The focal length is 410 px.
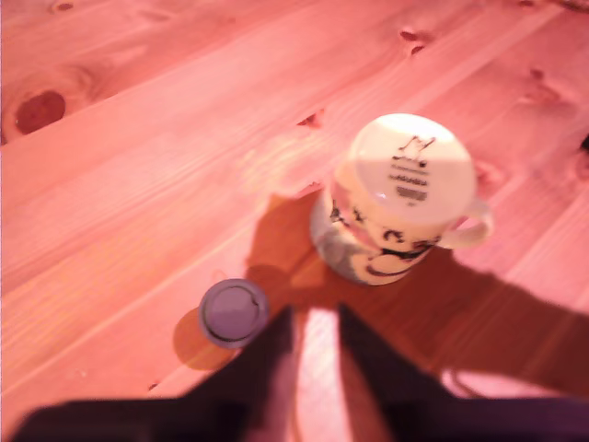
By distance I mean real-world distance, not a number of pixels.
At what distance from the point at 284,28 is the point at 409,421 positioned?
37.6 centimetres

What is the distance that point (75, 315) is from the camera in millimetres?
242

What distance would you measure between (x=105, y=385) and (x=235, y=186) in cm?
14.6

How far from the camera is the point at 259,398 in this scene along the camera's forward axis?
0.280 feet

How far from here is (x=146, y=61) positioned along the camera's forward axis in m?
0.330

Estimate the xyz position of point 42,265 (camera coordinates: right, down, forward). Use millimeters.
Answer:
(-156, 22, 250)

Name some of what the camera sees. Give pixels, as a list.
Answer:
- coffee capsule (234, 312)

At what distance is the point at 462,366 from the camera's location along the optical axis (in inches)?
10.73

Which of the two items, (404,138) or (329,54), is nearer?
(404,138)

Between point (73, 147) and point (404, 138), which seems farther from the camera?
point (73, 147)

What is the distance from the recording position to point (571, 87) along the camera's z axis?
41.3 centimetres

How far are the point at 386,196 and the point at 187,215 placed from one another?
13.8 centimetres

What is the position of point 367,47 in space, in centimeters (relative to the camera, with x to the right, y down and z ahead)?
(5.7, -16.8, 38.4)

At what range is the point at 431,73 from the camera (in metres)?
0.385

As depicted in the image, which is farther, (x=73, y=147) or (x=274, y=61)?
(x=274, y=61)

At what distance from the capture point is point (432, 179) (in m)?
0.228

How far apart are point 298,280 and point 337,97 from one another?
0.549ft

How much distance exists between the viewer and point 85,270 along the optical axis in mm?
253
